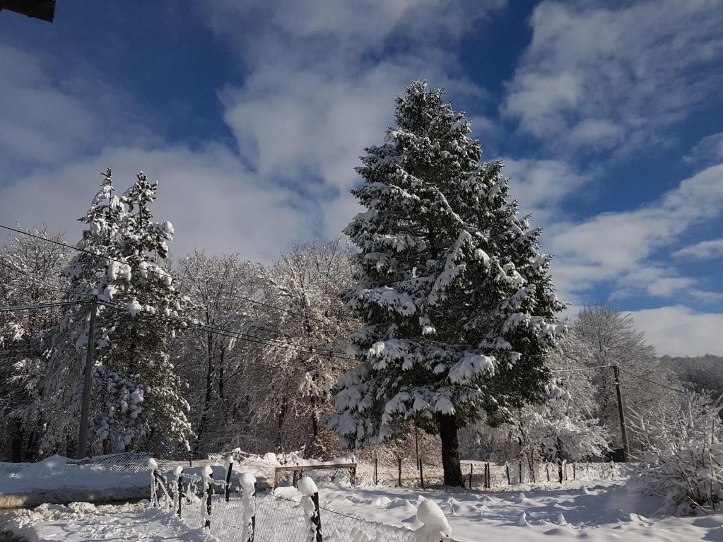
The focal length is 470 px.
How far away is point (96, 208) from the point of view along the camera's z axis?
21.4 m

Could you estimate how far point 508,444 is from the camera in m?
24.2

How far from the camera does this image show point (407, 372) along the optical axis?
13.5 metres

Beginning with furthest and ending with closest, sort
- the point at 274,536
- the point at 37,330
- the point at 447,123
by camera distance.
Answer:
the point at 37,330, the point at 447,123, the point at 274,536

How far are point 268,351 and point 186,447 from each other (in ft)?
18.2

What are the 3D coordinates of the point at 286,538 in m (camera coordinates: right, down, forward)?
(-1.16, 4.12, 7.24)

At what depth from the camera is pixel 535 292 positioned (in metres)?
14.4

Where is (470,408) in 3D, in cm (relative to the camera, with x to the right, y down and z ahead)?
(298, 376, 1286)

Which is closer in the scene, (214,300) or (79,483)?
(79,483)

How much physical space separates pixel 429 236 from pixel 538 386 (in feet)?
18.8

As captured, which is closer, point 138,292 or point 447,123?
point 447,123

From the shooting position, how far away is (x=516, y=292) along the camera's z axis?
521 inches

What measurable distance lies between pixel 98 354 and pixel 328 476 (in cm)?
1259

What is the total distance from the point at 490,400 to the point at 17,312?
2537 cm

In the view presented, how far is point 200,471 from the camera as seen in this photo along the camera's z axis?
14961 millimetres

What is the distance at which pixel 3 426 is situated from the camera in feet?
80.4

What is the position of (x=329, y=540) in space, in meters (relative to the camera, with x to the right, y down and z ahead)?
(-0.44, 3.72, 6.48)

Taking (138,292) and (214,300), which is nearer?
(138,292)

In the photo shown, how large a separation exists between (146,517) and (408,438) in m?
13.8

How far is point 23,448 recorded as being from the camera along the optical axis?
26.7m

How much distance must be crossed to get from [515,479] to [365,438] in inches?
499

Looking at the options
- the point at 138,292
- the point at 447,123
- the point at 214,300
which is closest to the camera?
the point at 447,123

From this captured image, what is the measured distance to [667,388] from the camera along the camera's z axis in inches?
1288
